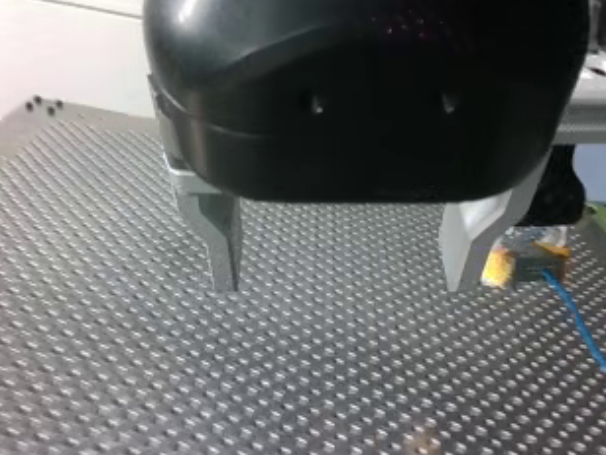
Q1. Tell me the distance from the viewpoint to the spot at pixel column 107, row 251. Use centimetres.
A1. That's 57.7 centimetres.

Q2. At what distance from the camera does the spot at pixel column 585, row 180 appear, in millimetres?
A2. It's 941 millimetres away.

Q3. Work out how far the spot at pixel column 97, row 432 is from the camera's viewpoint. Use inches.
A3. 15.7 inches from the camera.

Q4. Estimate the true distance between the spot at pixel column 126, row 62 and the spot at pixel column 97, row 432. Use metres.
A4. Around 1.027 metres, point to point.

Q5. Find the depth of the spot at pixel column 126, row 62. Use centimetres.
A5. 127.5 centimetres or so.

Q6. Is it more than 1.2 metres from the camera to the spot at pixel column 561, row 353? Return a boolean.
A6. false

